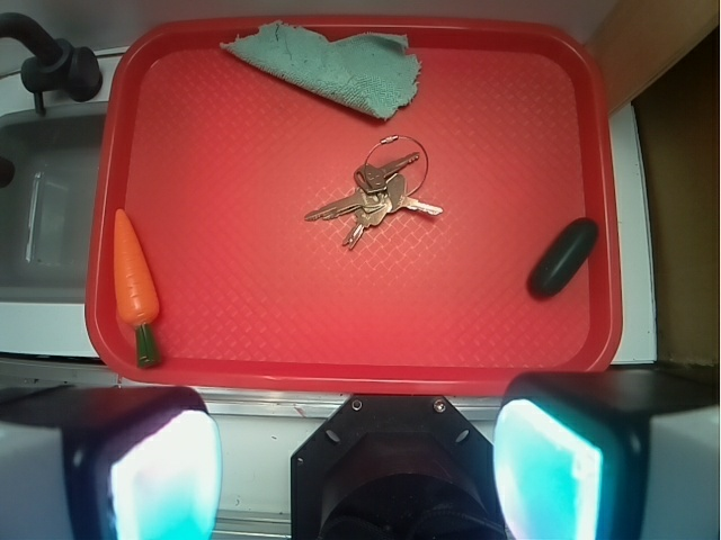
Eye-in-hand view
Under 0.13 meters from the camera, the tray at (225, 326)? no
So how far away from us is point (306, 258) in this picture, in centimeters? 30 centimeters
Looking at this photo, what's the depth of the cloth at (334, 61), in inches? 12 inches
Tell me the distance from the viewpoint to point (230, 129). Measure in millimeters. 313 millimeters
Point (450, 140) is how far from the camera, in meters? 0.31 meters
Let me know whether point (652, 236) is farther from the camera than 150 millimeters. yes
